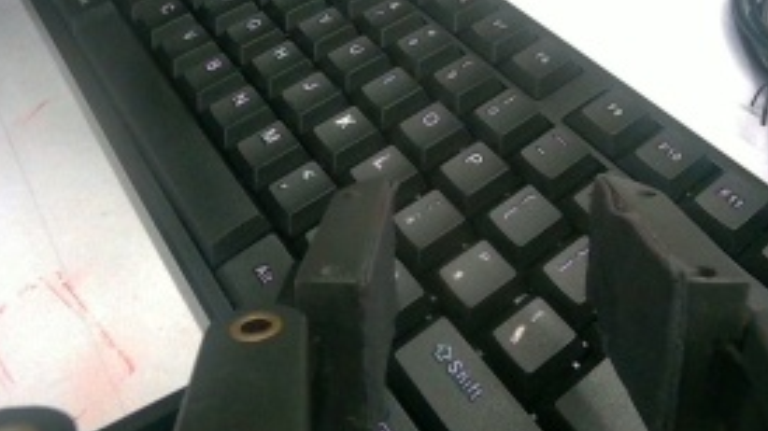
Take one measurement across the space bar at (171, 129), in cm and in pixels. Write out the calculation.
Physical span: about 1.5 cm
Edge pixels: (142, 149), (188, 118)
Apparent span = sqrt((188 - 142)^2 + (149 - 118)^2) = 55 px
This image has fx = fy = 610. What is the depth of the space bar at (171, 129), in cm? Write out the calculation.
Distance from the camera = focal length * physical span / apparent span = 610 * 1.5 / 55 = 16.6 cm
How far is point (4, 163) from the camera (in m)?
0.193
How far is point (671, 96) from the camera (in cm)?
19.9
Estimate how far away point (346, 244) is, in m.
0.079
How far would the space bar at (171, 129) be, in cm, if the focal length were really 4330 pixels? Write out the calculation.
Distance from the camera = focal length * physical span / apparent span = 4330 * 1.5 / 55 = 118.1 cm
